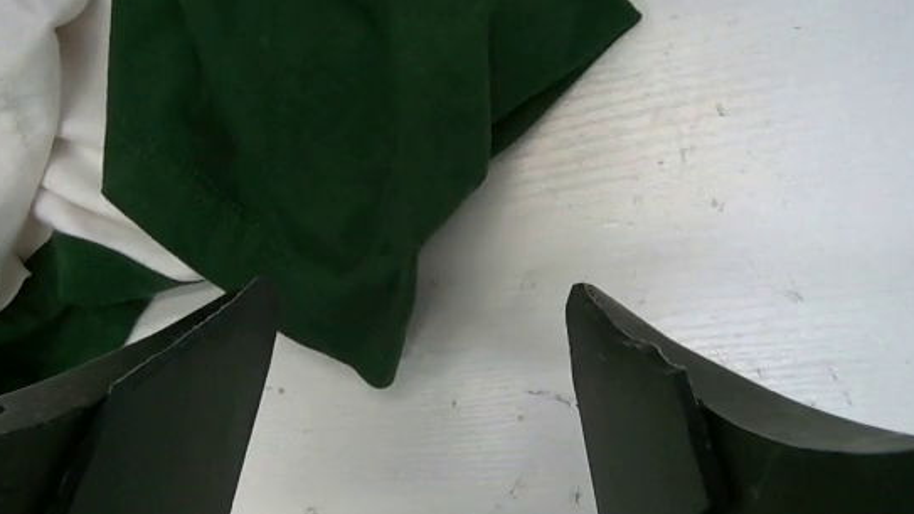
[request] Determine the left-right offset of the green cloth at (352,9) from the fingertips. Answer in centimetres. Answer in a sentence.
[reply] The lateral move that lines the hand up with the green cloth at (352,9) is 2.6 cm left.
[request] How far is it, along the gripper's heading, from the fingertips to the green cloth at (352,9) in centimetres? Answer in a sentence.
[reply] In the gripper's forward direction, the gap from the tips to the green cloth at (352,9) measures 10.8 cm.
